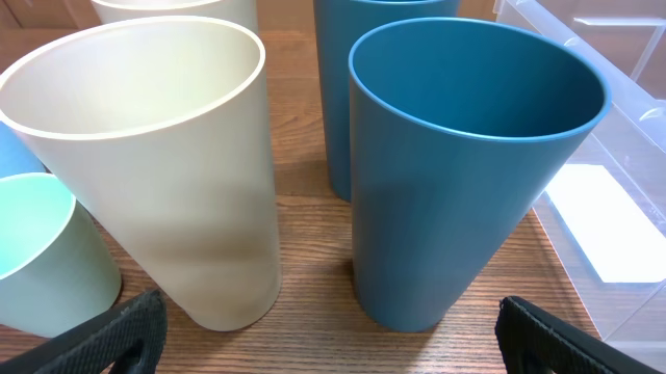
### how much the gripper must go left-right, up-down and front-back for touching the dark blue cup at x=457, y=156? Report lengths in centimeters.
right by 3.7 cm / up by 3.7 cm / forward by 2.3 cm

### distance from fingertips to the beige cup at x=167, y=156? Report lengths in centimeters.
about 6.8 cm

